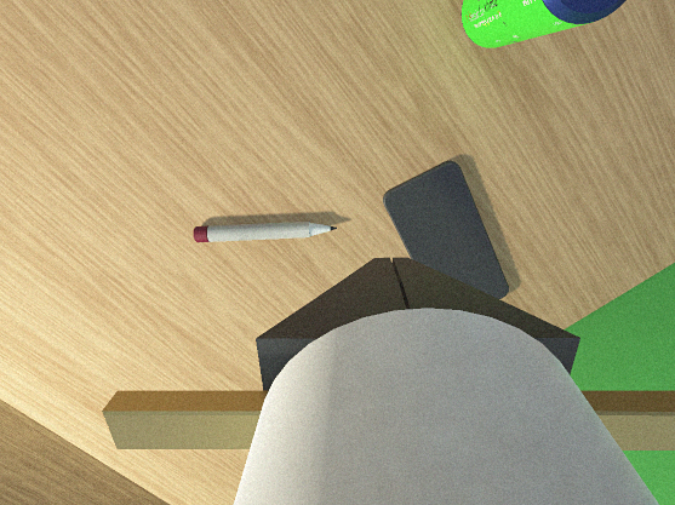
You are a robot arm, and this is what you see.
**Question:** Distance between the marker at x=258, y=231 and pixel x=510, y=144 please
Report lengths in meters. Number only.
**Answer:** 0.243

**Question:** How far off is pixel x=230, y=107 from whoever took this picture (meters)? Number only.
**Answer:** 0.324

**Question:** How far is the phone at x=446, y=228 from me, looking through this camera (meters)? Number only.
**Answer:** 0.355

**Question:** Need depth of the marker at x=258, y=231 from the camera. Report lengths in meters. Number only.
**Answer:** 0.353

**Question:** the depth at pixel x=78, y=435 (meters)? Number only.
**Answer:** 0.481

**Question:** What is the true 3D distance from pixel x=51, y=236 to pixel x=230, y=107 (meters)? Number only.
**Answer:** 0.218

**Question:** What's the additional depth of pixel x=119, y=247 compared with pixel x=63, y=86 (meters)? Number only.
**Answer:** 0.058

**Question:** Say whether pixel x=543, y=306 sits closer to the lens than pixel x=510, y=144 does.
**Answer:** no

